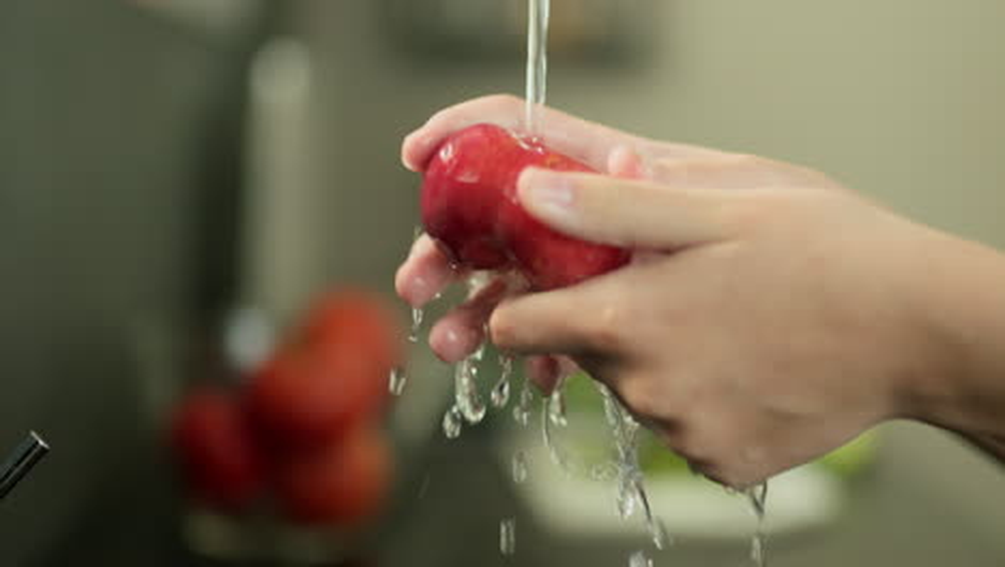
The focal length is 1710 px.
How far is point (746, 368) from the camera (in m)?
0.514
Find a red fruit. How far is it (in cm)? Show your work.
Pixel: (499, 213)
Edge pixels: (434, 155), (587, 278)
Span in the image = √((587 - 434)² + (278 - 155)²) = 196 px
Real span ≈ 6.0 cm
Depth = focal length × real span / span in the image = 1710 × 6.0 / 196 = 52.3 cm
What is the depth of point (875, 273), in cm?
50.8
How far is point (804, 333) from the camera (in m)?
0.510
